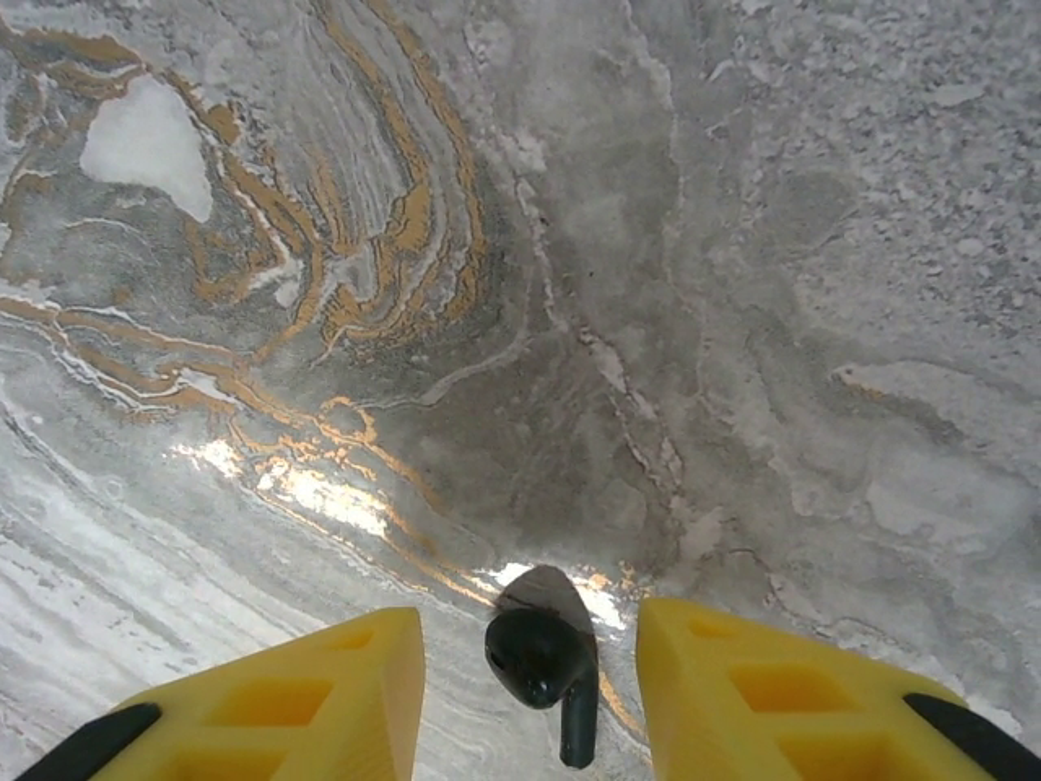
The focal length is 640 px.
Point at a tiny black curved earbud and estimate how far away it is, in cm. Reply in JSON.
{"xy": [540, 658], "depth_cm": 10.1}
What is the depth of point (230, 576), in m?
0.113
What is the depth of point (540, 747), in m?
0.116
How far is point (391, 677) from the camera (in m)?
0.075
